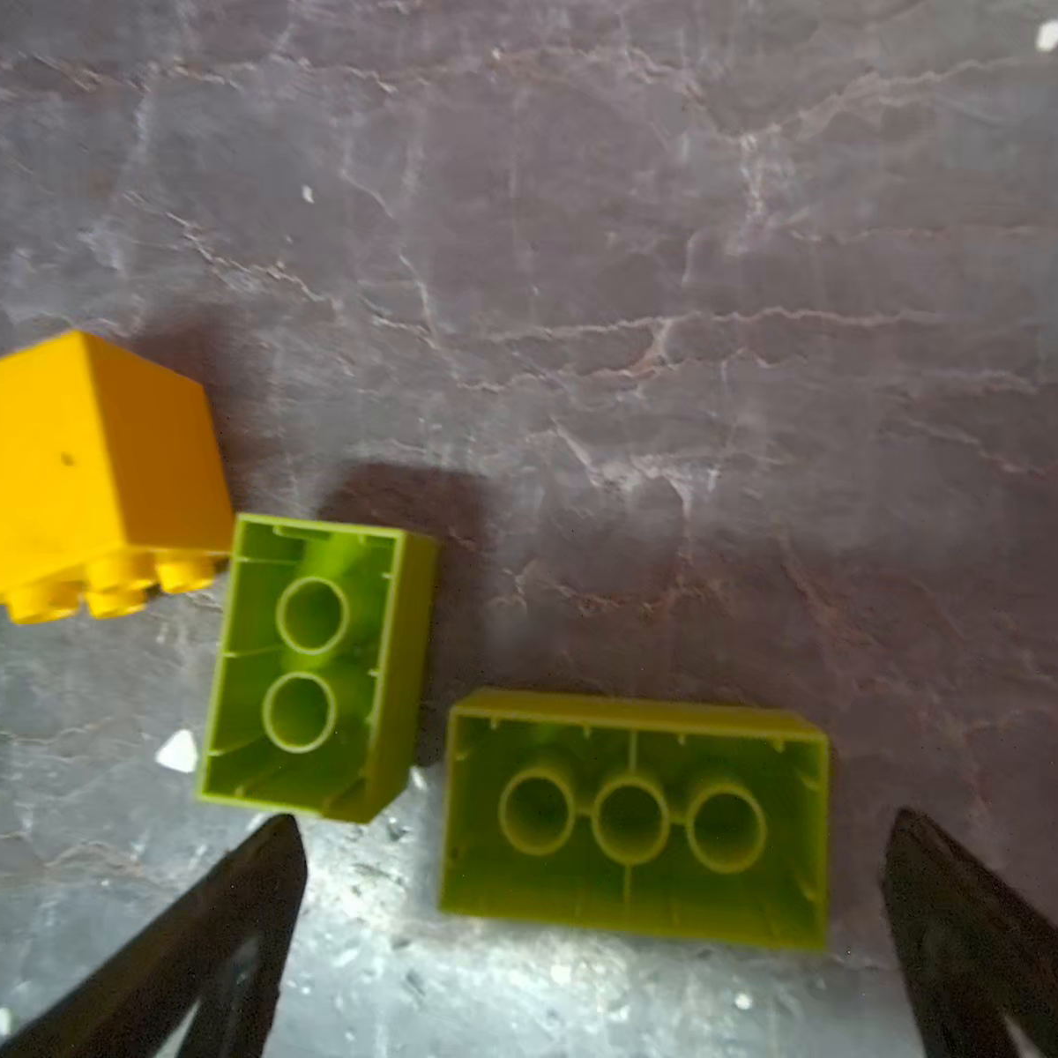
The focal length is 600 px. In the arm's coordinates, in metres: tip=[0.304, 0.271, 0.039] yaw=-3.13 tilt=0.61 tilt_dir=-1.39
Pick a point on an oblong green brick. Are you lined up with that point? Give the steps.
Oblong green brick: pixel (635, 825)
Where the gripper would land if lowered vertically: (584, 838)
Error right in the image ≈ 0.008 m
Error up in the image ≈ 0.000 m
Image right, in the arm's axes = (cos(yaw), sin(yaw)) = (cos(-3.13), sin(-3.13)) = (-1.000, -0.012)
Image up, in the arm's axes = (-sin(yaw), cos(yaw)) = (0.012, -1.000)
Move = error right × image right + error up × image up = 0.008 × (-1.000, -0.012) + 0.000 × (0.012, -1.000) = (-0.008, 0.000) m
Target = tip + move = (0.304, 0.271) + (-0.008, 0.000) = (0.296, 0.271) m
Distance to move = √((-0.008)² + 0.000²) = 0.008 m
Lined up (within 0.02 m)? 0.008 < 0.02, so yes
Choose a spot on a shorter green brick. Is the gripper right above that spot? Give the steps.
Shorter green brick: pixel (317, 664)
Where the gripper would land if lowered vertically: (584, 838)
Error right in the image ≈ -0.054 m
Error up in the image ≈ 0.026 m
Image right, in the arm's axes = (cos(yaw), sin(yaw)) = (cos(-3.13), sin(-3.13)) = (-1.000, -0.012)
Image up, in the arm's axes = (-sin(yaw), cos(yaw)) = (0.012, -1.000)
Move = error right × image right + error up × image up = -0.054 × (-1.000, -0.012) + 0.026 × (0.012, -1.000) = (0.054, -0.025) m
Target = tip + move = (0.304, 0.271) + (0.054, -0.025) = (0.358, 0.246) m
Distance to move = √(0.054² + (-0.025)²) = 0.060 m
Lined up (within 0.02 m)? 0.060 ≥ 0.02, so no
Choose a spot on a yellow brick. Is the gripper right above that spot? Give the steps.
Yellow brick: pixel (70, 468)
Where the gripper would land if lowered vertically: (584, 838)
Error right in the image ≈ -0.089 m
Error up in the image ≈ 0.059 m
Image right, in the arm's axes = (cos(yaw), sin(yaw)) = (cos(-3.13), sin(-3.13)) = (-1.000, -0.012)
Image up, in the arm's axes = (-sin(yaw), cos(yaw)) = (0.012, -1.000)
Move = error right × image right + error up × image up = -0.089 × (-1.000, -0.012) + 0.059 × (0.012, -1.000) = (0.090, -0.058) m
Target = tip + move = (0.304, 0.271) + (0.090, -0.058) = (0.394, 0.213) m
Distance to move = √(0.090² + (-0.058)²) = 0.107 m
Lined up (within 0.02 m)? 0.107 ≥ 0.02, so no
